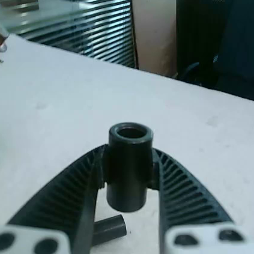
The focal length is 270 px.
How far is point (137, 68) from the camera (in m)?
1.176
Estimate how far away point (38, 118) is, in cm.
39.3
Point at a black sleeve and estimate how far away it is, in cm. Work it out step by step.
Position in the image: (131, 173)
Edges: (127, 122), (129, 212)
Apparent size = √((129 - 127)² + (212 - 122)²) = 90 px
True size ≈ 4.2 cm
Distance from the camera = focal length · true size / apparent size = 270 · 4.2 / 90 = 12.6 cm
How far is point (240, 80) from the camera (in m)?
0.467
